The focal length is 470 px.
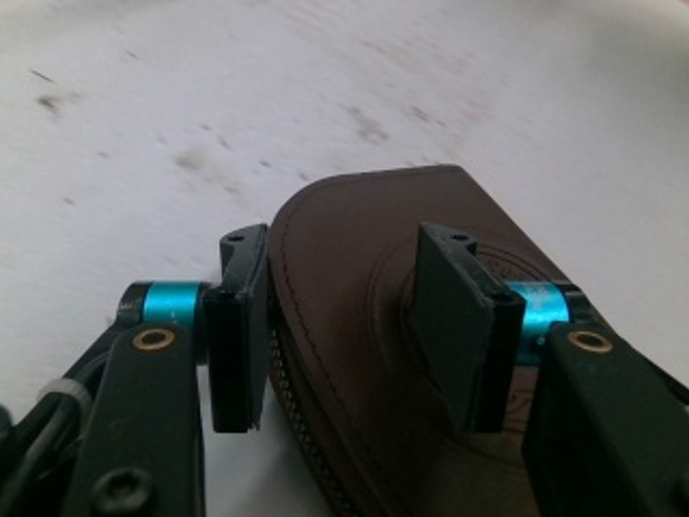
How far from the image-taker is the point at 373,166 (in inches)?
7.00

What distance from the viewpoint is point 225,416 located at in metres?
0.078

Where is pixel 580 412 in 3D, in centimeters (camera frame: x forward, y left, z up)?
(6.0, -2.9, -1.9)

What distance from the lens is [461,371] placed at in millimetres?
83

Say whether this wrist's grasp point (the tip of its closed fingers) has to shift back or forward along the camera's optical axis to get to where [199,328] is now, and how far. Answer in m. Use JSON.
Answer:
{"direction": "back", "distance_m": 0.037}

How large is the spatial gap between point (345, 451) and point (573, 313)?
4.8cm

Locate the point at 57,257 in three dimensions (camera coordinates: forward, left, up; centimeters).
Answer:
(11.5, 7.5, 0.0)

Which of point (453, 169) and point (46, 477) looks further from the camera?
point (453, 169)

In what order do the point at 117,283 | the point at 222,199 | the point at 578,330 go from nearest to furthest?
1. the point at 578,330
2. the point at 117,283
3. the point at 222,199

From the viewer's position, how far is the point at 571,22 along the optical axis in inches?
13.35

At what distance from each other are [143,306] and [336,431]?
4.4 cm

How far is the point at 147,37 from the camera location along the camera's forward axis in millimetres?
179

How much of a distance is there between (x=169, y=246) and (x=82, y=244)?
0.023 m

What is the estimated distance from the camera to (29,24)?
0.531ft

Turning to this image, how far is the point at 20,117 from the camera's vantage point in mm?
136

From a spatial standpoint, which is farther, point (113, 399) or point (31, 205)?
point (31, 205)

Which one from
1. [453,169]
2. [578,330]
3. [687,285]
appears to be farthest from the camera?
[687,285]

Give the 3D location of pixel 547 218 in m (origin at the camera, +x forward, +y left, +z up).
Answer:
(0.195, -0.081, 0.016)

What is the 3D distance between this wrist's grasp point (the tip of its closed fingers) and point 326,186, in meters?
0.044

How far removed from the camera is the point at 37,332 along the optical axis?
4.06 inches

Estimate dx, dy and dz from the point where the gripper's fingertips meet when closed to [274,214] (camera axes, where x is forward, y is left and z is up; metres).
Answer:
(0.035, 0.022, 0.020)

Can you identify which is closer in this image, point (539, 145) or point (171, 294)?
point (171, 294)

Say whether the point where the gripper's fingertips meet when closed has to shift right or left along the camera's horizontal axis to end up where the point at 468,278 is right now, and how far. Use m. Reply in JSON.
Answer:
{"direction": "right", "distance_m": 0.022}

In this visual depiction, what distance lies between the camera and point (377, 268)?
12.4 centimetres

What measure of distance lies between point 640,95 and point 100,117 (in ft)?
1.003

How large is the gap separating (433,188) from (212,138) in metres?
0.079

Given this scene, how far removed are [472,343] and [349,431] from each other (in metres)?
0.030
